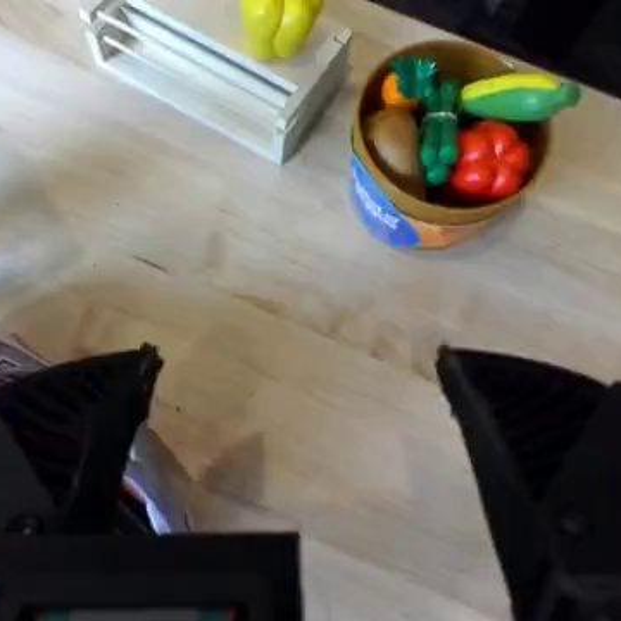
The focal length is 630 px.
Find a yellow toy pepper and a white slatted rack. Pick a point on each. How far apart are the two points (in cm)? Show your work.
Yellow toy pepper: pixel (282, 25), depth ~ 45.0 cm
White slatted rack: pixel (216, 73), depth ~ 50.2 cm
Offset in the image plane ~ 5.5 cm
Depth offset = 50.2 - 45.0 = 5.2 cm
Total distance = sqrt(offset in the image plane**2 + depth offset**2) = sqrt(5.5**2 + 5.2**2) = 7.6 cm
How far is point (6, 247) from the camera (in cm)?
48.4
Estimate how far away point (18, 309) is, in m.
0.470
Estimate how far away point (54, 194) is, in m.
0.500
